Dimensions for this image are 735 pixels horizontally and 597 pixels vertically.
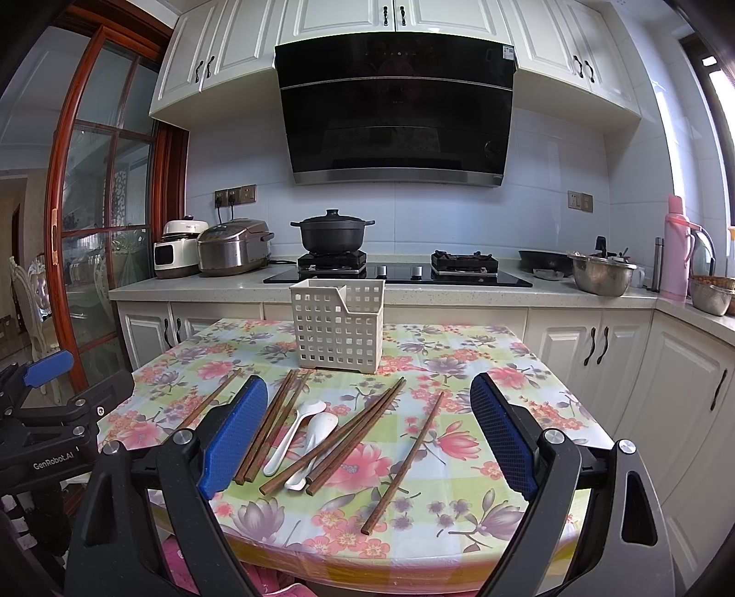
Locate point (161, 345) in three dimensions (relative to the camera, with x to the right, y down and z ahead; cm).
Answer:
(-78.2, 15.8, 85.4)

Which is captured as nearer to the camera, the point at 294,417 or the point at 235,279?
the point at 294,417

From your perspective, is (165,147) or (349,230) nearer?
(349,230)

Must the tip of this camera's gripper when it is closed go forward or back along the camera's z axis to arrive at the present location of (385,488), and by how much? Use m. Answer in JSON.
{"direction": "forward", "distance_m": 0.109}

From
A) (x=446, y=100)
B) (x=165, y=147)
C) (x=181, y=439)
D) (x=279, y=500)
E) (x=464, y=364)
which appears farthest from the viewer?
(x=165, y=147)

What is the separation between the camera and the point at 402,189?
1.20 metres

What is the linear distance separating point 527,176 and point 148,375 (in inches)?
62.16

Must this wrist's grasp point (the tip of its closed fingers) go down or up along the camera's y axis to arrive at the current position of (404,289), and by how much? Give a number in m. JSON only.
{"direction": "up", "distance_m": 0.073}

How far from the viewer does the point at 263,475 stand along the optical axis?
24.6 cm

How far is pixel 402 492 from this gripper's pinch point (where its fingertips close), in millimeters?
183

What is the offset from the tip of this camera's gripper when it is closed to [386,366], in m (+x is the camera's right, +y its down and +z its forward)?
(0.030, 0.077, 0.378)

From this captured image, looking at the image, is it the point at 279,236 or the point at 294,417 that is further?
the point at 279,236

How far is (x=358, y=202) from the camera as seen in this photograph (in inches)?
48.67

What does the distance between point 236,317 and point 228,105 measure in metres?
1.08

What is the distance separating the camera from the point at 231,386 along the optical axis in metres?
0.42

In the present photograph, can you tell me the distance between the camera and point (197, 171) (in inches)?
49.57

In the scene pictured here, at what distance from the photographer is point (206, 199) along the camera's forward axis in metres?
1.29

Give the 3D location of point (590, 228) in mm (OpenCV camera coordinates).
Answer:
(1169, -400, 1124)

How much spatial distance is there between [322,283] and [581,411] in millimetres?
500

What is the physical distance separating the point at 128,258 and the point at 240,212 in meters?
0.78

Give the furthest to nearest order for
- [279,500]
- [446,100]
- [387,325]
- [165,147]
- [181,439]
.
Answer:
[165,147] → [446,100] → [387,325] → [279,500] → [181,439]

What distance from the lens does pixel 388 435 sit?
320 millimetres

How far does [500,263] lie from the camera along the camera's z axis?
1.19m

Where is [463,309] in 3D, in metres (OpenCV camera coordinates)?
(0.244, 0.016, 0.707)

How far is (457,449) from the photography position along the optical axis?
28.7 centimetres

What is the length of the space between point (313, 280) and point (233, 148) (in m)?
1.20

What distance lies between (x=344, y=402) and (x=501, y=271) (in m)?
0.91
